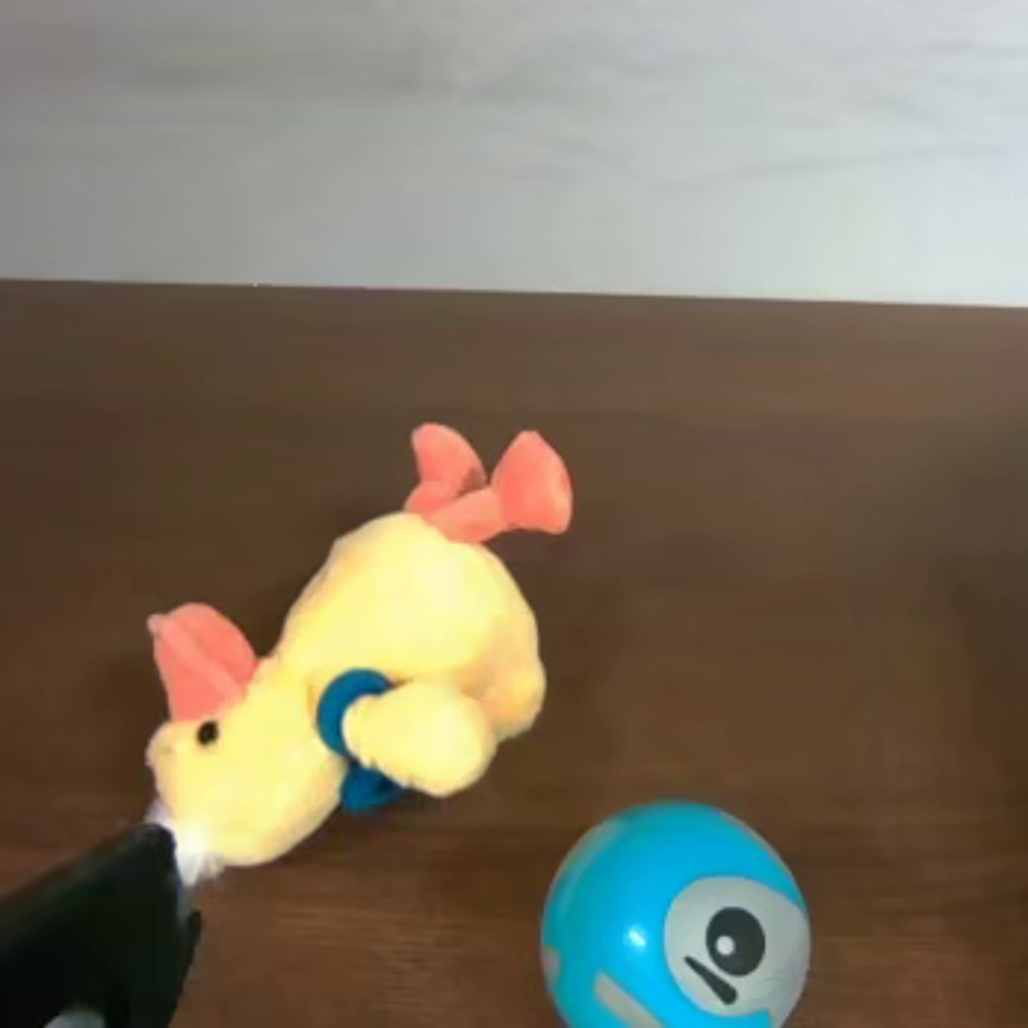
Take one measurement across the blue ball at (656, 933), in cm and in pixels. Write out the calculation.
Physical size ~ 5.5 cm
Opposite edges: (542, 933), (807, 933)
Size in pixels = 807 - 542 = 265 px
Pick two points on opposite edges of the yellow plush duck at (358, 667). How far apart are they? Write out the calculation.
Physical size ~ 13.2 cm
Opposite edges: (157, 810), (569, 518)
Size in pixels = sqrt((569 - 157)**2 + (810 - 518)**2) = 505 px
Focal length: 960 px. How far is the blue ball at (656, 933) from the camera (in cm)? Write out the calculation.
Distance = focal length * physical size / size in pixels = 960 * 5.5 / 265 = 19.9 cm
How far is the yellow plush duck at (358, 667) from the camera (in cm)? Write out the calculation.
Distance = focal length * physical size / size in pixels = 960 * 13.2 / 505 = 25.1 cm
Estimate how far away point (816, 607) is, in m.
0.356
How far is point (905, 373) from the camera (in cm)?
51.5
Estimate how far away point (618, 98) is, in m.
0.539
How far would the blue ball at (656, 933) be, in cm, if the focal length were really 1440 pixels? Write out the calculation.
Distance = focal length * physical size / size in pixels = 1440 * 5.5 / 265 = 29.9 cm
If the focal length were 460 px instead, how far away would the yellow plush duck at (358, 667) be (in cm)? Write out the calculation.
Distance = focal length * physical size / size in pixels = 460 * 13.2 / 505 = 12.0 cm
